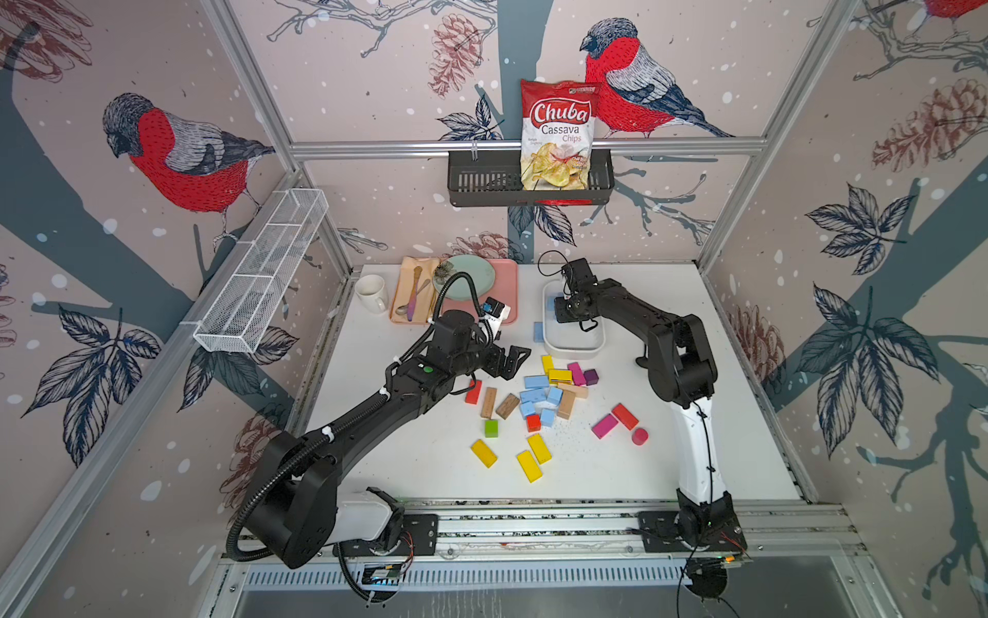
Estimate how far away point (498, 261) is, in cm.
123.2
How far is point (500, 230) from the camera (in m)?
1.169
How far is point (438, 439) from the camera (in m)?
0.871
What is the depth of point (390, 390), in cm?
55.8
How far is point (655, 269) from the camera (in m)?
1.222
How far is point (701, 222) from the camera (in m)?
1.153
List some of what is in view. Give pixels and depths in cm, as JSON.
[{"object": "green cube block", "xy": [491, 427], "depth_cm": 87.8}, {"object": "yellow striped block", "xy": [564, 375], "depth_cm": 95.2}, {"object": "yellow block", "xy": [478, 447], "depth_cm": 85.7}, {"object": "pale wood block", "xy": [580, 391], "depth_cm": 93.9}, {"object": "blue cube block", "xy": [555, 393], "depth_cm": 91.4}, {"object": "long blue block", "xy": [532, 395], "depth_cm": 92.8}]
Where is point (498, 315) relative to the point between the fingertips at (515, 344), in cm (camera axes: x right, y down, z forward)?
-3.5, -6.7, -9.4
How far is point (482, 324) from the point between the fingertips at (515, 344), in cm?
14.3
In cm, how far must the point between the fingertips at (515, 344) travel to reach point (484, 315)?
15.1
